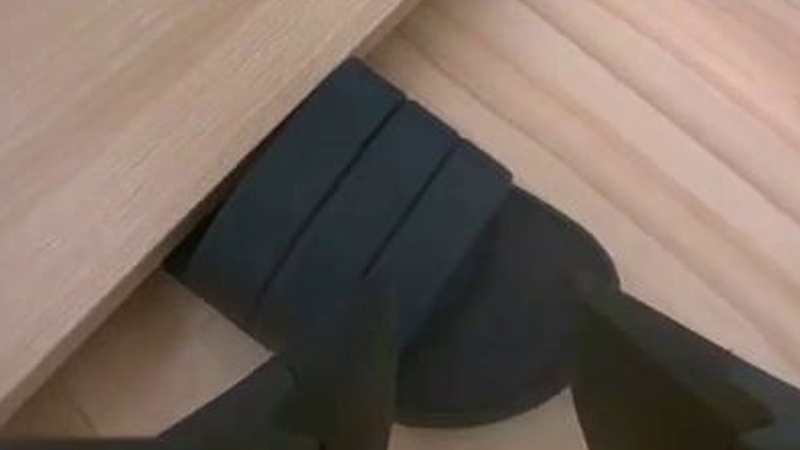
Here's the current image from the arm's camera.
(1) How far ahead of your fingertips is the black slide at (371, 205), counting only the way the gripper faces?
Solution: 9.8cm
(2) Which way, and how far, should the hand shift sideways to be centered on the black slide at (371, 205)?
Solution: 2.9cm left
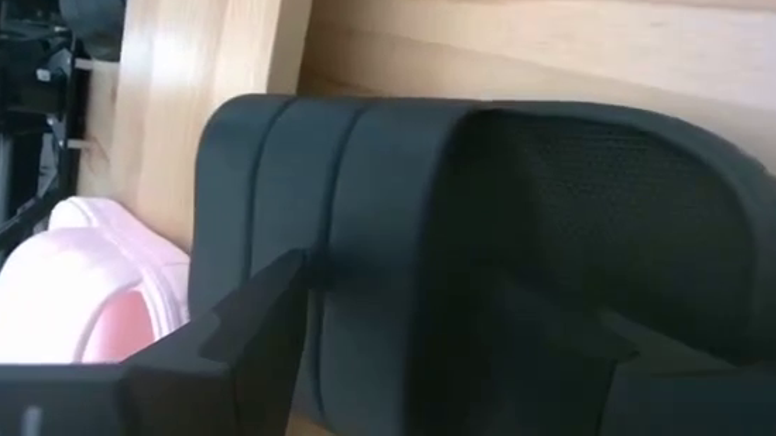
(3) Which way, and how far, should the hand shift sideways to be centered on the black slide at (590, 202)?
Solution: 3.9cm right
